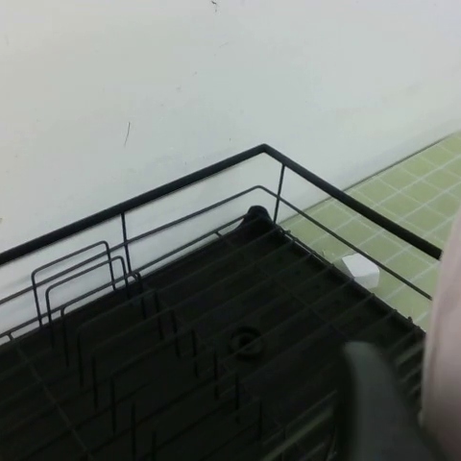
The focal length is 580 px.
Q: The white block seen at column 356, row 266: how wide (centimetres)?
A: About 4.6 centimetres
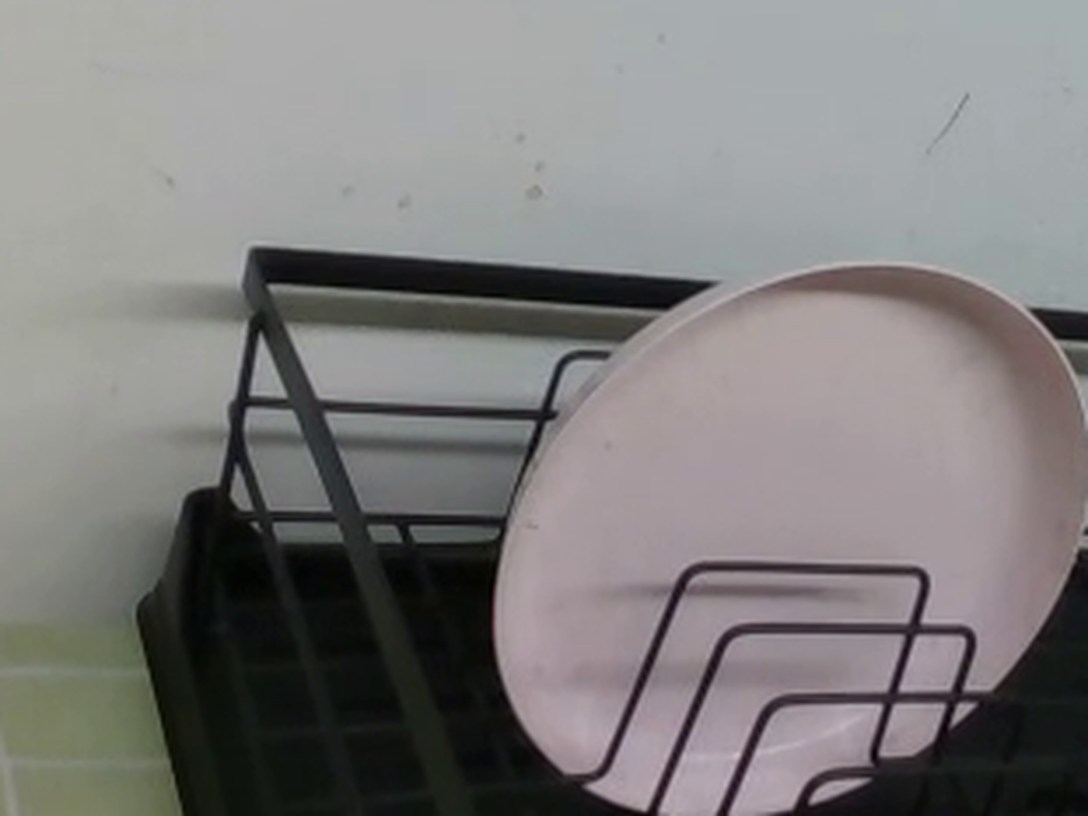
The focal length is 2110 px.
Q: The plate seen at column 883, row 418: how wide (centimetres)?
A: About 18.7 centimetres
